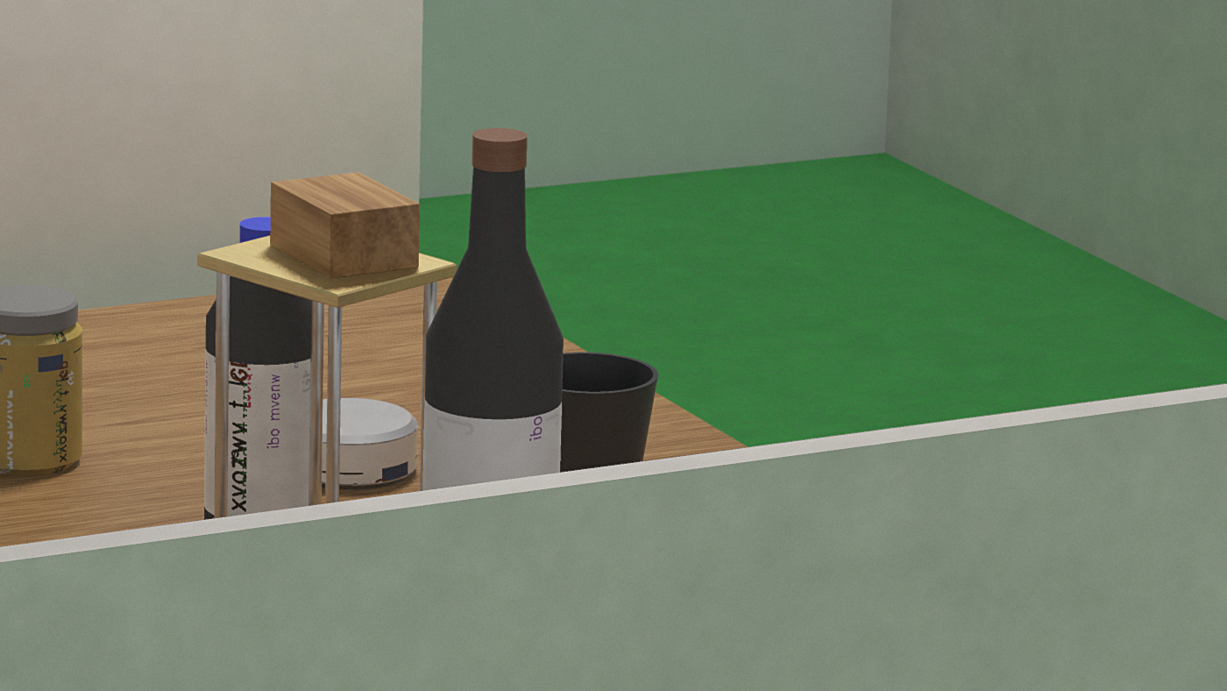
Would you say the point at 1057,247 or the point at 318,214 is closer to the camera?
the point at 318,214

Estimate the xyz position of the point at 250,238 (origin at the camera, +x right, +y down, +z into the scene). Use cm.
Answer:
(-21.4, -6.3, 302.6)

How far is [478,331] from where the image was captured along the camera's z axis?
2810mm

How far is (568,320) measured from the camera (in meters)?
6.593

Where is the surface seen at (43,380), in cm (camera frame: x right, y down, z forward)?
(-34.9, 2.1, 315.2)

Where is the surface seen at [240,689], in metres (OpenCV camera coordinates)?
(-0.179, 0.165, 2.469)

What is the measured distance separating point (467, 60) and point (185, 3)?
354.3 centimetres

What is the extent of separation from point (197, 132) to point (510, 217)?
0.834 meters

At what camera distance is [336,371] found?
290.1cm

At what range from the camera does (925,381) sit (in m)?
6.385

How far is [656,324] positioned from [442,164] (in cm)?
66.6

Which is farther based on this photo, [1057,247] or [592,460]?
[1057,247]

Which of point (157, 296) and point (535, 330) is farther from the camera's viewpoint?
point (157, 296)

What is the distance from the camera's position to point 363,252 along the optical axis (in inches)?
114.70

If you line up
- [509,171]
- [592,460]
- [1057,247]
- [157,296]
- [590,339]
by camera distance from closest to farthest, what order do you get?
1. [509,171]
2. [592,460]
3. [157,296]
4. [590,339]
5. [1057,247]

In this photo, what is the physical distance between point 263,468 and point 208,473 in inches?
1.61

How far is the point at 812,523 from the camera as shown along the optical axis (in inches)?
102.27

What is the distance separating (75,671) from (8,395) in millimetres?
747

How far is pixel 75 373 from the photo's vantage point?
317.0 cm

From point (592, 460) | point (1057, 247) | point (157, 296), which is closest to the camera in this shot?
point (592, 460)

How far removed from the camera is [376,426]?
10.418ft

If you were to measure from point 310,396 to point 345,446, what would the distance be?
12.8cm

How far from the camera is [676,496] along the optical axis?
2555 millimetres
